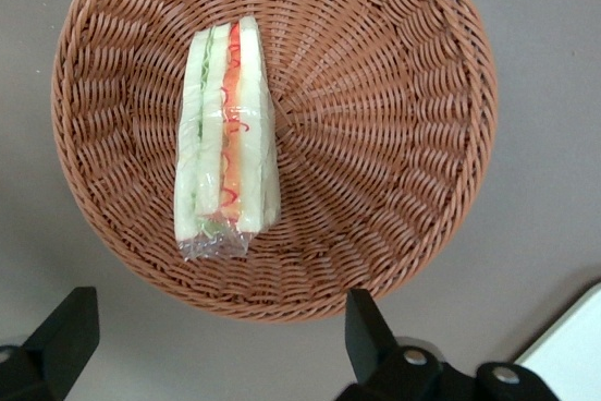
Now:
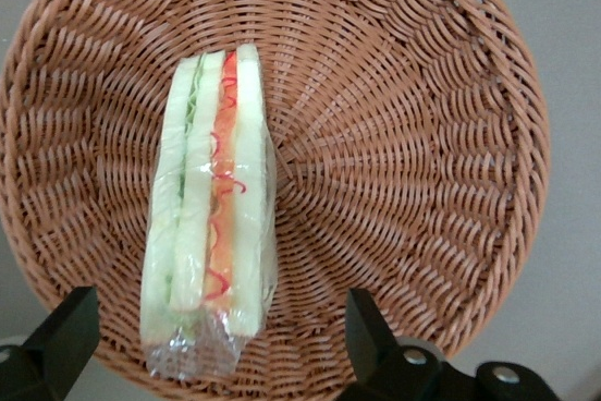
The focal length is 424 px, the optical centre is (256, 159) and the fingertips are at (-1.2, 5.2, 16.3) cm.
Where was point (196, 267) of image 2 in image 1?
[213, 182]
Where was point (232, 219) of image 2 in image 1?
[239, 149]
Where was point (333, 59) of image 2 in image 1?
[320, 24]
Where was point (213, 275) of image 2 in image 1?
[226, 191]
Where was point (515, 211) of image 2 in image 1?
[471, 141]
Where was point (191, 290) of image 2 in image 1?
[209, 198]
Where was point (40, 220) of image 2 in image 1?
[92, 169]
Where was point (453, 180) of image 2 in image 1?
[426, 120]
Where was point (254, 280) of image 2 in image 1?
[256, 192]
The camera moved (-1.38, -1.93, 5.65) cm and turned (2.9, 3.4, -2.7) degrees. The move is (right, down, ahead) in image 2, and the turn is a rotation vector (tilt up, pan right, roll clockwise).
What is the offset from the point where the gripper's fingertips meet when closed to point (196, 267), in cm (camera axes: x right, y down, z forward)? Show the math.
In image 1: (213, 182)
Lens distortion: small
Corrected for the turn = (213, 182) rotated by (-2.9, -3.4, 2.7) degrees = (186, 201)
Shift in y = 201 − 267 = -66 px
Pixels from centre = 201 − 159 = 42 px
Depth = (focal length × move down − pixels from centre × move ahead) / shift = (424 × (-1.93) − 42 × 5.65) / (-66) = (-818.32 − 237.3) / (-66) = -1055.62 / (-66) = 16.0 cm
Right of the camera = (x − centre x) × depth / focal length = (196 − 256) × 16.0 / 424 = -2.3 cm
Down from the camera = (y − centre y) × depth / focal length = (267 − 159) × 16.0 / 424 = 4.1 cm
From the fingertips = (right, down, depth) − fingertips = (-2.3, 4.1, 16.0) − (-1.2, 5.2, 16.3) = (-1.1, -1.1, -0.3) cm
If I closed now, would that point be between the fingertips? maybe
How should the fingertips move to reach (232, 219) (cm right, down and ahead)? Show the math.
In image 1: (239, 149)
Lens distortion: small
Corrected for the turn = (239, 149) rotated by (-2.9, -3.4, 2.7) degrees = (214, 169)
Shift in y = 169 − 219 = -50 px
Pixels from centre = 169 − 159 = 10 px
Depth = (focal length × move down − pixels from centre × move ahead) / shift = (424 × (-1.93) − 10 × 5.65) / (-50) = (-818.32 − 56.5) / (-50) = -874.82 / (-50) = 17.5 cm
Right of the camera = (x − centre x) × depth / focal length = (232 − 256) × 17.5 / 424 = -1.0 cm
Down from the camera = (y − centre y) × depth / focal length = (219 − 159) × 17.5 / 424 = 2.5 cm
From the fingertips = (right, down, depth) − fingertips = (-1.0, 2.5, 17.5) − (-1.2, 5.2, 16.3) = (0.2, -2.7, 1.2) cm
If I closed now, would that point be between the fingertips? no
